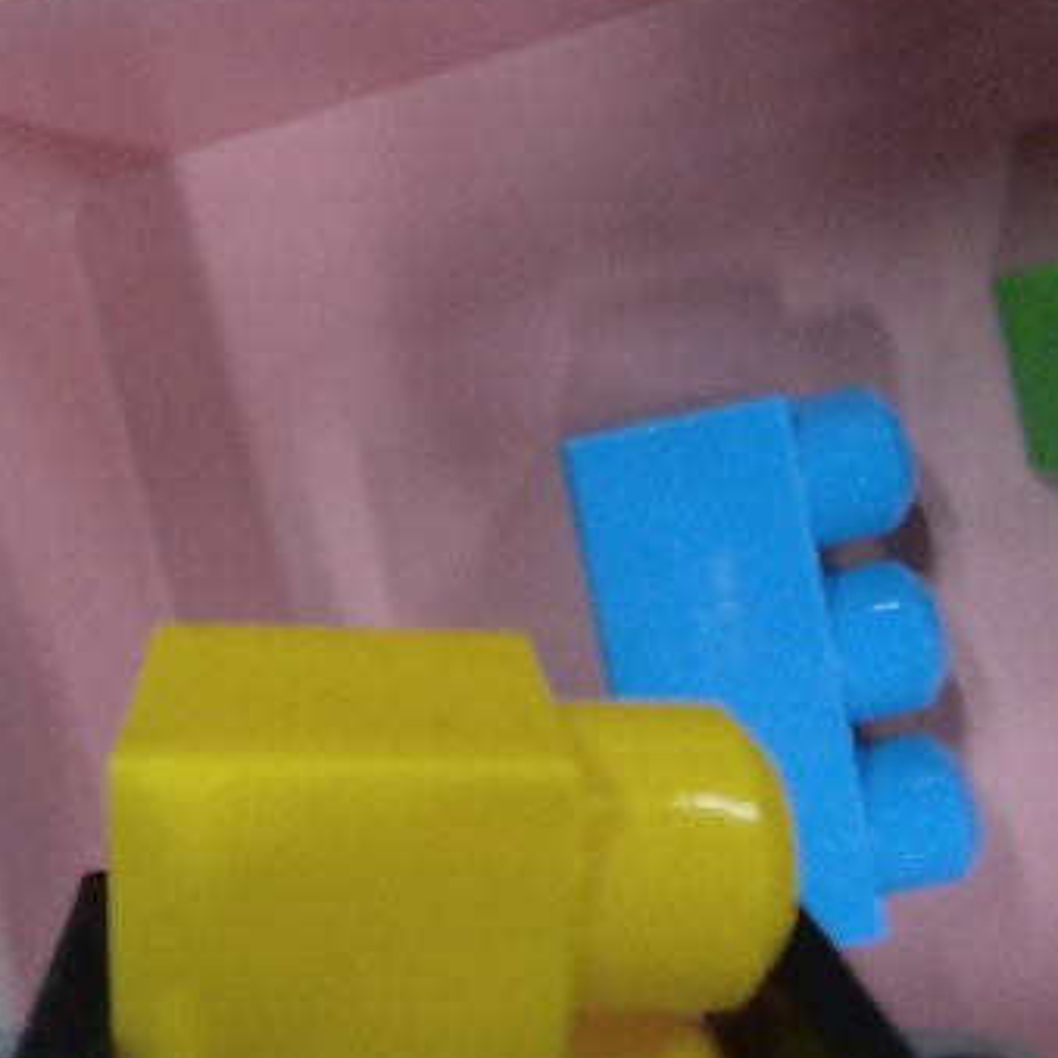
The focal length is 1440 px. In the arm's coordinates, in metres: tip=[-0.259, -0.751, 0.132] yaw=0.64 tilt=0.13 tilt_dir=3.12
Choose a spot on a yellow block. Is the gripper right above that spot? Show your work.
Yellow block: pixel (391, 862)
Where the gripper would land: (444, 925)
Error right in the image: about -0.003 m
Error up in the image: about 0.017 m
Image right, in the arm's axes = (cos(yaw), sin(yaw)) = (cos(0.64), sin(0.64)) = (0.802, 0.597)
Image up, in the arm's axes = (-sin(yaw), cos(yaw)) = (-0.597, 0.802)
Move = error right * image right + error up * image up = -0.003 * (0.802, 0.597) + 0.017 * (-0.597, 0.802) = (-0.013, 0.012) m
New position = tip + move = (-0.259, -0.751) + (-0.013, 0.012) = (-0.272, -0.739) m
Distance to move = sqrt((-0.013)^2 + 0.012^2) = 0.018 m
Lined up (within 0.02 m)? 0.018 < 0.02, so yes
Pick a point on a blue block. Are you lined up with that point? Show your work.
Blue block: pixel (710, 513)
Where the gripper would land: (444, 925)
Error right in the image: about 0.044 m
Error up in the image: about 0.037 m
Image right, in the arm's axes = (cos(yaw), sin(yaw)) = (cos(0.64), sin(0.64)) = (0.802, 0.597)
Image up, in the arm's axes = (-sin(yaw), cos(yaw)) = (-0.597, 0.802)
Move = error right * image right + error up * image up = 0.044 * (0.802, 0.597) + 0.037 * (-0.597, 0.802) = (0.013, 0.056) m
New position = tip + move = (-0.259, -0.751) + (0.013, 0.056) = (-0.246, -0.695) m
Distance to move = sqrt(0.013^2 + 0.056^2) = 0.057 m
Lined up (within 0.02 m)? 0.057 >= 0.02, so no
